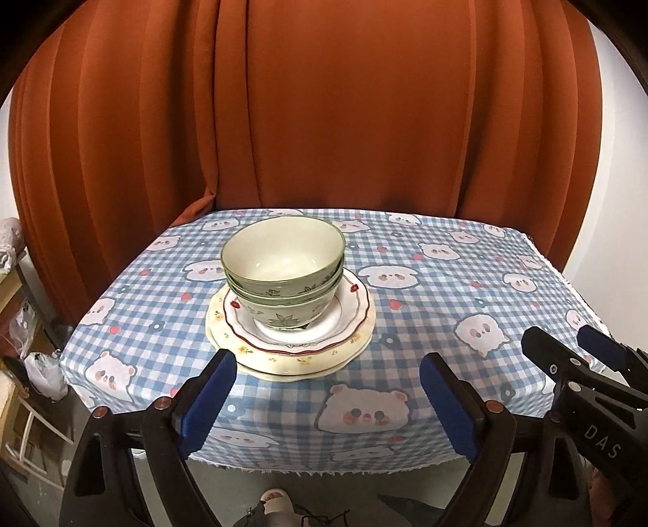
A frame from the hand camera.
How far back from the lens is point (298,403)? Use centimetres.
23.3 centimetres

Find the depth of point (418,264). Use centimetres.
47.3 centimetres

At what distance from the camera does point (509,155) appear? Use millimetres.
557 millimetres

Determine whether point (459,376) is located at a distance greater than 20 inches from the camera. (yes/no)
No

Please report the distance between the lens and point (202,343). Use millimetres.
286 millimetres

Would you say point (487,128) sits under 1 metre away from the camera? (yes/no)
Yes

